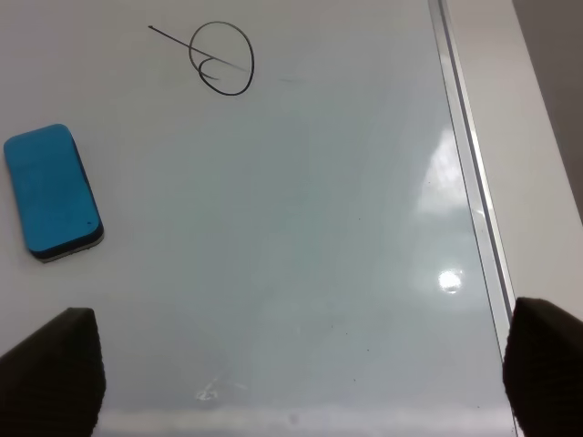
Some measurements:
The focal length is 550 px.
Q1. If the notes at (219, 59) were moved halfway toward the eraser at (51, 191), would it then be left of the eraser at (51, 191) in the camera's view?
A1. no

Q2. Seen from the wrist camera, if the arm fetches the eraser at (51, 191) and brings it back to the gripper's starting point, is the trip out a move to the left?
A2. yes

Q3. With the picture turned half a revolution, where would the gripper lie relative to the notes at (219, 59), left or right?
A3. left

